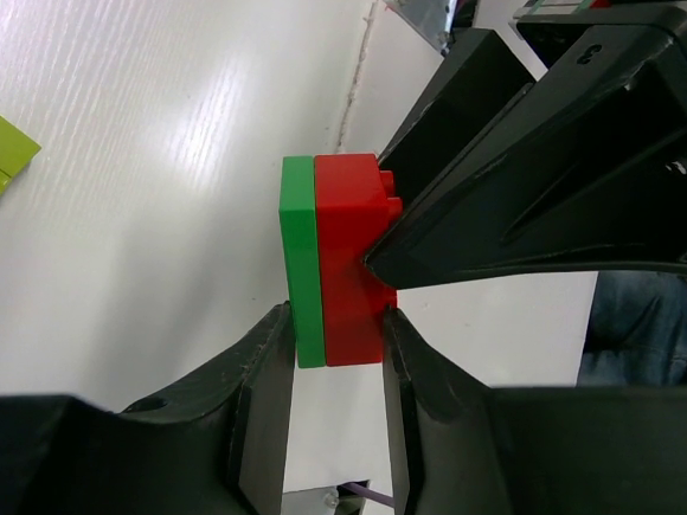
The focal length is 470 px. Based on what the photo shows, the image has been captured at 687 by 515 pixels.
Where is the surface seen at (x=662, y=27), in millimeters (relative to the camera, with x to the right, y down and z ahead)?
(64, -46, 90)

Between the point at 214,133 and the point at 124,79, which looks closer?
the point at 124,79

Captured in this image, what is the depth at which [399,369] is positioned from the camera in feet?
0.320

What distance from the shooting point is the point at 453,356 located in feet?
1.652

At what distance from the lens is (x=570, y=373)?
73.1 cm

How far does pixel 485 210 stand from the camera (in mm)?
115

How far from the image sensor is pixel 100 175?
0.864 feet

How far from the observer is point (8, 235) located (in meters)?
0.239

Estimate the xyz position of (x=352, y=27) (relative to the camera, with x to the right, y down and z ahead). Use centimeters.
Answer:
(0.7, -18.4, 37.1)

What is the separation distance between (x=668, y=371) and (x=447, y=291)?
0.667 metres

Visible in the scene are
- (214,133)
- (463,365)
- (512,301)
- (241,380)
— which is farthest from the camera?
(512,301)

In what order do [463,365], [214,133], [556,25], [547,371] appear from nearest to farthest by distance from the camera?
1. [556,25]
2. [214,133]
3. [463,365]
4. [547,371]

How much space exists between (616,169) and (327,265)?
3.07 inches

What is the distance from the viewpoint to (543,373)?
2.172 ft

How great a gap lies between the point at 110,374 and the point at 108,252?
7.3cm

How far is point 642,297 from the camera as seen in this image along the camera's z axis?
868 mm

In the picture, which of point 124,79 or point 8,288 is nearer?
point 8,288

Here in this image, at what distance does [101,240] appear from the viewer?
0.267 m

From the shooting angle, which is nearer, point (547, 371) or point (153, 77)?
point (153, 77)

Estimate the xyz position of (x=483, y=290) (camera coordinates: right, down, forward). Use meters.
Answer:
(0.162, 0.038, 0.531)

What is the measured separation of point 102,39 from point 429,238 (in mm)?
237

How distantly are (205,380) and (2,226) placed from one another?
21.3 cm

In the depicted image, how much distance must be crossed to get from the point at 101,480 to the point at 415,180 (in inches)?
5.56
